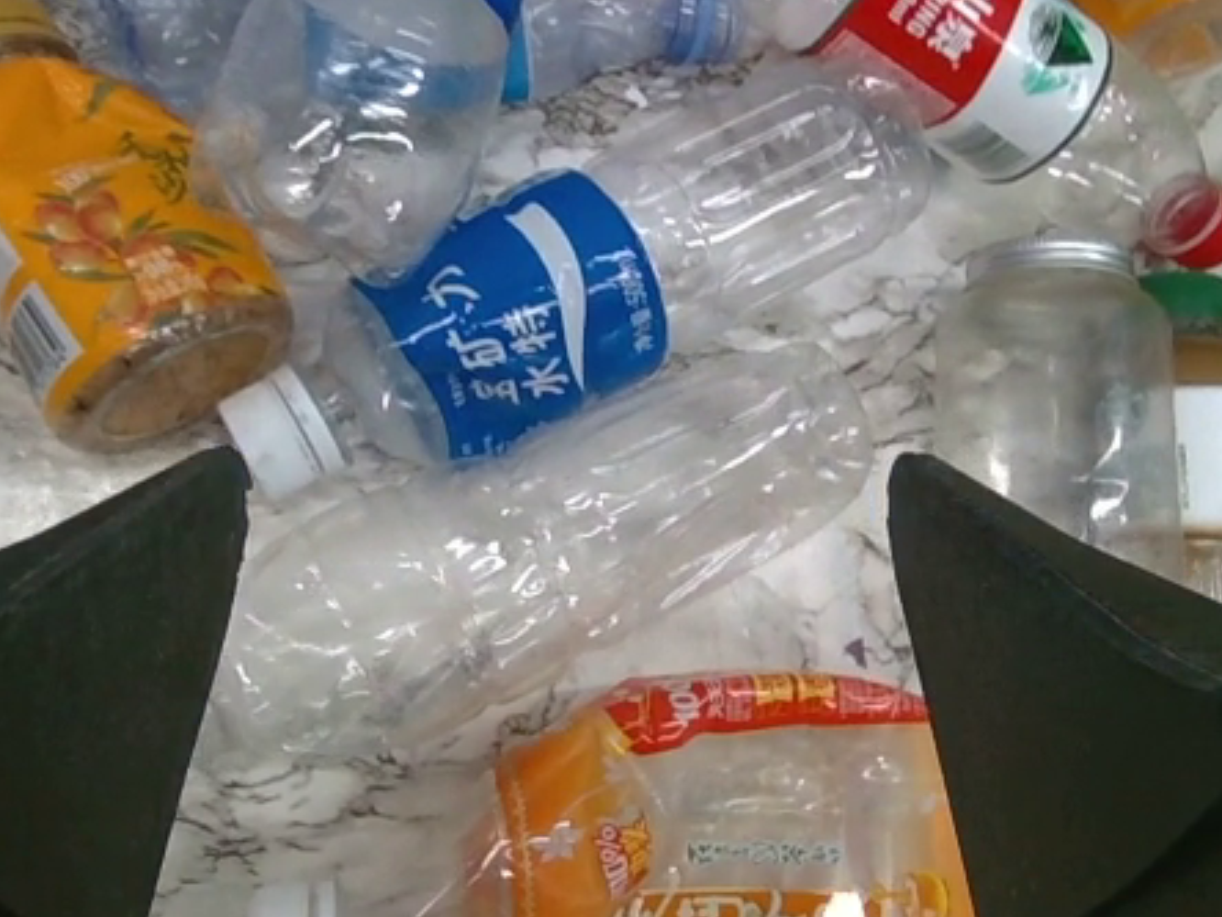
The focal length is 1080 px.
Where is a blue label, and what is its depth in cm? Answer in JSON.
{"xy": [529, 315], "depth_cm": 27.3}
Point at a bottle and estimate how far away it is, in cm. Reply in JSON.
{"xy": [359, 95], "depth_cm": 24.5}
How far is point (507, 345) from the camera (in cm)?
27.2
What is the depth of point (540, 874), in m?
0.248
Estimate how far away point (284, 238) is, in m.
0.256
